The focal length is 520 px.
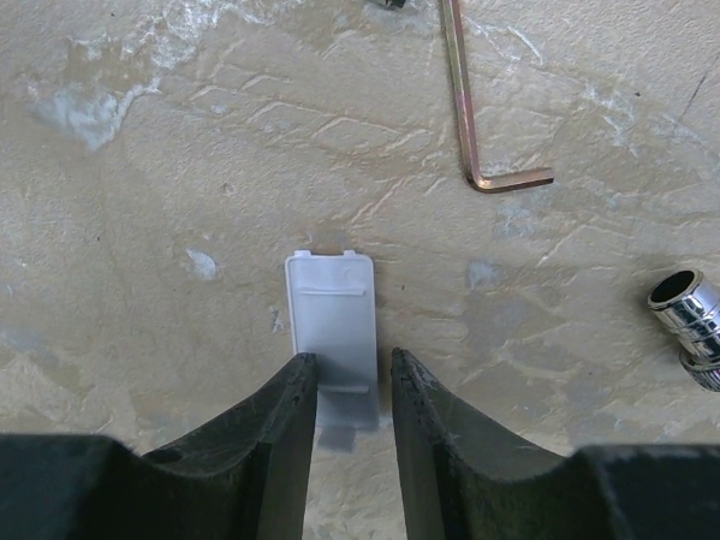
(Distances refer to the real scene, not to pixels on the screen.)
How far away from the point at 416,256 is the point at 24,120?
10.6 centimetres

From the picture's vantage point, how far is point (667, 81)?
0.127 metres

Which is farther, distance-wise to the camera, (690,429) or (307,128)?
(690,429)

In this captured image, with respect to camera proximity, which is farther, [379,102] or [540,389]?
[540,389]

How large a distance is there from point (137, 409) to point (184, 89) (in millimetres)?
96

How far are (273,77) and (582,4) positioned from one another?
0.246ft

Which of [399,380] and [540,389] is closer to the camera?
[399,380]

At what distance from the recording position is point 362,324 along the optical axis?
14.7 centimetres

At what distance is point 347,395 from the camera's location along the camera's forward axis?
15.5 centimetres

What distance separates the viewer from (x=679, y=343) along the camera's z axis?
151 millimetres

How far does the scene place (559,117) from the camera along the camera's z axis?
130 millimetres

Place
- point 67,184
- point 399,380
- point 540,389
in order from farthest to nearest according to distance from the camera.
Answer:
point 540,389
point 67,184
point 399,380

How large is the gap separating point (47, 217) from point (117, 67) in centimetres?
4.5

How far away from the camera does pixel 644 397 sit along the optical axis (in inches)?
6.19

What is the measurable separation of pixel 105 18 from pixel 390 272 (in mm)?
94

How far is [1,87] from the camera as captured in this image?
12.8 cm

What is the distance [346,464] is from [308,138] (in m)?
0.102

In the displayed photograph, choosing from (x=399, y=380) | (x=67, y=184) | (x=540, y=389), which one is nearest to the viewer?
(x=399, y=380)

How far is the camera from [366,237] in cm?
14.1

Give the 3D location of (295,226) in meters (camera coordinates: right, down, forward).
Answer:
(-0.017, -0.012, 0.140)

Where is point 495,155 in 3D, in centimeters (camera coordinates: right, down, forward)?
(3.5, -2.9, 13.3)

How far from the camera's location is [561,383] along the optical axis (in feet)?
0.511

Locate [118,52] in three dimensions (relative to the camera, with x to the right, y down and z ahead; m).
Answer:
(-0.058, -0.053, 0.125)
